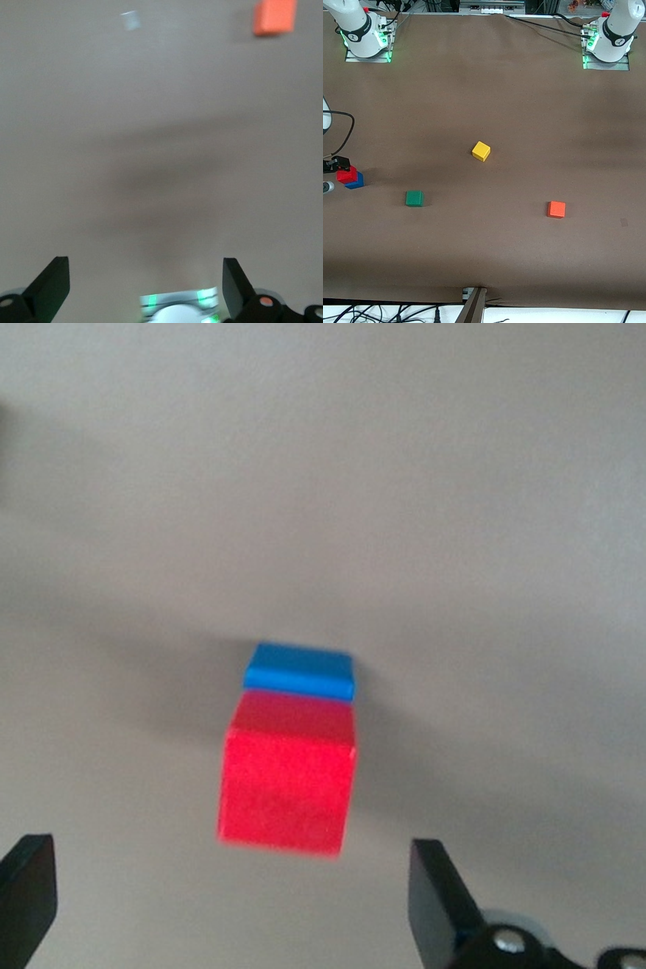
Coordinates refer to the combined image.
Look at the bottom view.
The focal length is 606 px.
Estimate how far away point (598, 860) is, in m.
0.34
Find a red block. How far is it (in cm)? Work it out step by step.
Location: (287, 782)
Edge pixels: (278, 847), (298, 697)
Size in the image = √((298 - 278)² + (847 - 697)²) = 151 px
Physical size ≈ 6.2 cm
Distance from the camera = focal length · physical size / size in the image = 606 · 6.2 / 151 = 24.9 cm
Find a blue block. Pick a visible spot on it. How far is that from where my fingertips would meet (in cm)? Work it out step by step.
Where the fingertips would meet: at (238, 853), depth ≈ 16.4 cm
Blue block: at (300, 671), depth ≈ 28.2 cm
Ahead = object depth - fingertip depth = 28.2 - 16.4 = 11.8 cm
Right of the fingertips ≈ 2.1 cm
Down from the fingertips ≈ -4.2 cm
Straight-line distance = √(ahead² + right² + down²) = √(11.8² + 2.1² + (-4.2)²) = 12.7 cm
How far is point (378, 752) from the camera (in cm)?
33.1
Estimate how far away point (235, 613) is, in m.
0.32
